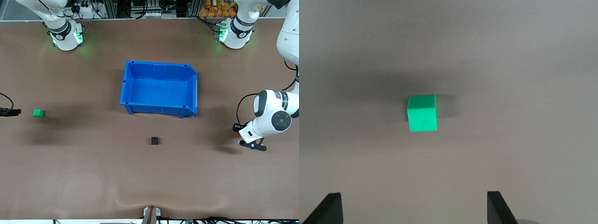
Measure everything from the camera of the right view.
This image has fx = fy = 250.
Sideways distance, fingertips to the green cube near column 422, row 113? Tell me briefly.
Just about 0.1 cm to the right.

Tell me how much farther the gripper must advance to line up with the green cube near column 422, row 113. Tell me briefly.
15.2 cm forward.

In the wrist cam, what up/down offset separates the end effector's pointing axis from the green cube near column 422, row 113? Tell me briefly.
3.4 cm up in the wrist view.

